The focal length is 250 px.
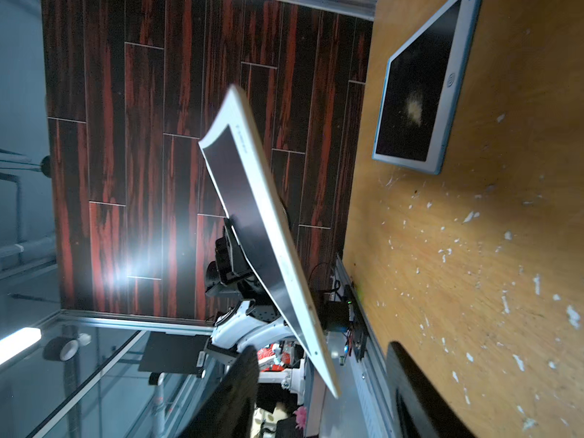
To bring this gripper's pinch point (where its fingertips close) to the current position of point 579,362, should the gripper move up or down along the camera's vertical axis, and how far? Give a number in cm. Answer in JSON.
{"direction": "down", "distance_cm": 2.1}

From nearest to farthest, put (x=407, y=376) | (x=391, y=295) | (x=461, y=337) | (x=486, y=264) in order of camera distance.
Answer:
(x=407, y=376) → (x=486, y=264) → (x=461, y=337) → (x=391, y=295)

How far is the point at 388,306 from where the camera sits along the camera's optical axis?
0.375 meters

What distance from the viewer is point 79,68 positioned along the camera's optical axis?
76.2 cm

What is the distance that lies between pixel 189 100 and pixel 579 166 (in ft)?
2.810

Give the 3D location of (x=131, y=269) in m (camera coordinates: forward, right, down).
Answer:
(0.889, -0.540, 0.162)

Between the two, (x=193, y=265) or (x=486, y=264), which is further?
(x=193, y=265)

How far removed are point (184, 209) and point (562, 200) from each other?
0.873m

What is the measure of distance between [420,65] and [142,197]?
2.763ft

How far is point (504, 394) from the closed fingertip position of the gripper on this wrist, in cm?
16.7

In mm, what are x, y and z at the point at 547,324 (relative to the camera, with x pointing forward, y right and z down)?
(135, 155, 60)

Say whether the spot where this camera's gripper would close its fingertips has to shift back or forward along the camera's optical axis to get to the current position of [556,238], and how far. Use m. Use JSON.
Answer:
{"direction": "forward", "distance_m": 0.038}

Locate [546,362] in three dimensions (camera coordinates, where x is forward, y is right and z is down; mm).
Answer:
(134, 152, 81)

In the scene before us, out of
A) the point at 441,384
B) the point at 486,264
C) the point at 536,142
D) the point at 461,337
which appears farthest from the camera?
the point at 441,384

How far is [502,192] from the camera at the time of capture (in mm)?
175

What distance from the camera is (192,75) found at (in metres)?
0.757

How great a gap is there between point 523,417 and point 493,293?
0.240 ft

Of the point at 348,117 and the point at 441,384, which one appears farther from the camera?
the point at 348,117

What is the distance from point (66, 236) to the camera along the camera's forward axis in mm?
875

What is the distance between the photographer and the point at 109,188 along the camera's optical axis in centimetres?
83.4

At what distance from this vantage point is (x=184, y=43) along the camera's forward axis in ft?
2.426

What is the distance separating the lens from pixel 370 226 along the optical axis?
50.9 centimetres

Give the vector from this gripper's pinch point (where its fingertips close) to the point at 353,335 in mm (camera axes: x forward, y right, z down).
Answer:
(398, 119, 171)

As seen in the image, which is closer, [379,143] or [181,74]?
[379,143]

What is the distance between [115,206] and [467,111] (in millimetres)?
965

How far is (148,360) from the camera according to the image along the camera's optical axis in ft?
3.255

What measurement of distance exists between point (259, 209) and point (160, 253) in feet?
2.813
